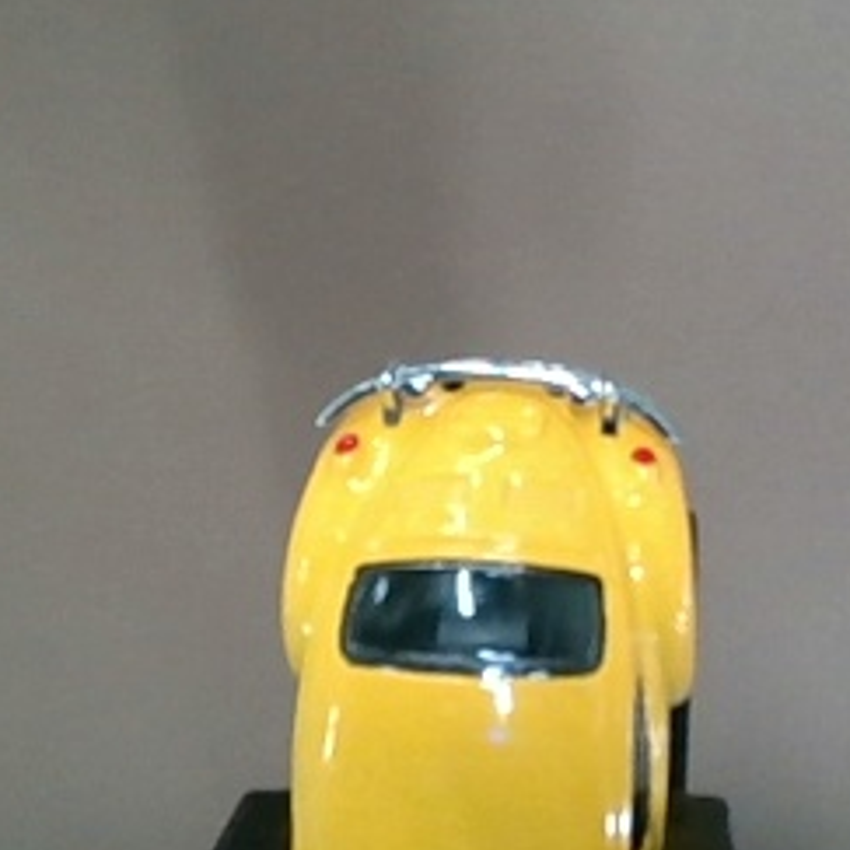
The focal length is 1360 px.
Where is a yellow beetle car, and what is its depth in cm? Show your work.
Location: (487, 578)
Edges: (296, 787), (670, 791)
Size in the image = √((670 − 296)² + (791 − 787)²) = 374 px
Actual size ≈ 4.0 cm
Depth = focal length × actual size / size in the image = 1360 × 4.0 / 374 = 14.5 cm
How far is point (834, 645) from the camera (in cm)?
30.3
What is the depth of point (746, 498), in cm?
30.0
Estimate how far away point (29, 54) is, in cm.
30.3
